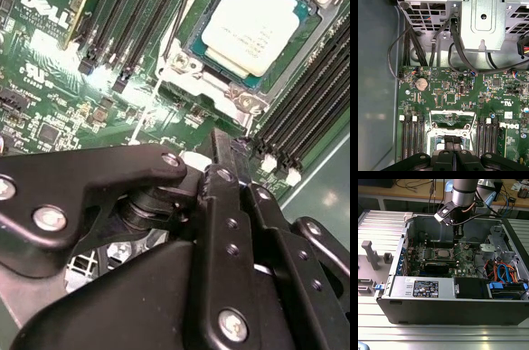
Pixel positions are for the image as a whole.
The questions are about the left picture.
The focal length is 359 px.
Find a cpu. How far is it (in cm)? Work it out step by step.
Pixel: (256, 21)
Endpoints: (219, 3), (284, 46)
Span in pixels = √((284 - 219)² + (46 - 3)²) = 78 px
Real span ≈ 4.3 cm
Depth = focal length × real span / span in pixels = 359 × 4.3 / 78 = 19.8 cm
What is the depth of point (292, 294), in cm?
8.2
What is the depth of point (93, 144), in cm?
23.8
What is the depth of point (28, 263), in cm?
6.5
